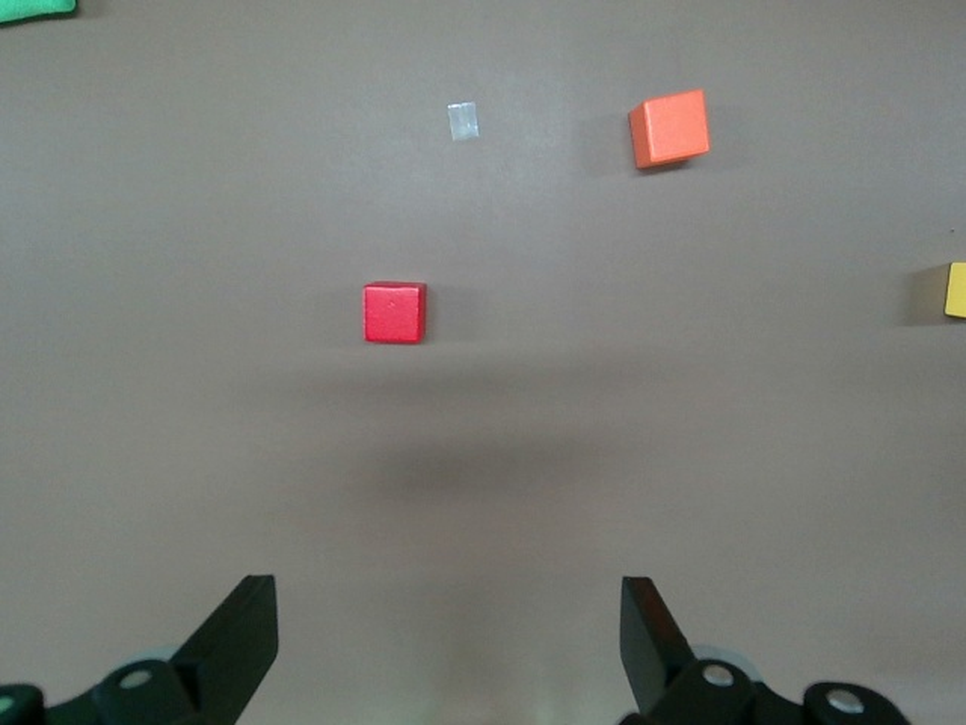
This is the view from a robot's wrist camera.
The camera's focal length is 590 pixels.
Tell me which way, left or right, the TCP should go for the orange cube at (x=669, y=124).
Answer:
right
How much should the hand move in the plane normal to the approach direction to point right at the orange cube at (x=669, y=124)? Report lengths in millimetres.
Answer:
right: 158mm and up: 233mm
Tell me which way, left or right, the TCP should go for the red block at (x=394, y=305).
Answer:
left
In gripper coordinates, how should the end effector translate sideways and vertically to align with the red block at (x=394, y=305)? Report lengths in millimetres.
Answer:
left: 70mm and up: 86mm
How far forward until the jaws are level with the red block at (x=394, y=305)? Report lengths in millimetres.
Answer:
345mm
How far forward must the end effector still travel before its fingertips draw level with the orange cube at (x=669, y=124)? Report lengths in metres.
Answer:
0.332m
